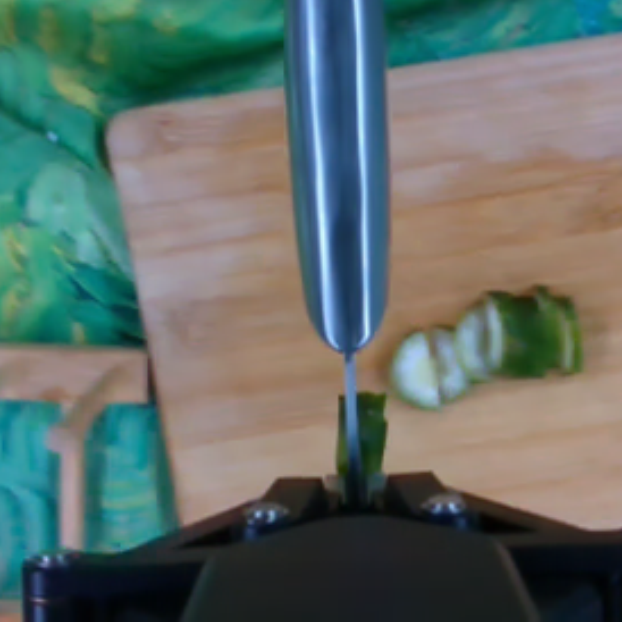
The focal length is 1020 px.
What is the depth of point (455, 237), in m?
0.420
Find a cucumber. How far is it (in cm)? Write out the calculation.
Location: (493, 341)
Endpoints: (388, 370), (577, 321)
Span in the image = sqrt((577 - 388)^2 + (370 - 321)^2) = 195 px
Actual span: about 7.9 cm
Distance from the camera = focal length * actual span / span in the image = 1020 * 7.9 / 195 = 41.3 cm
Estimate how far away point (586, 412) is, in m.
0.430
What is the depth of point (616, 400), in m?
0.430
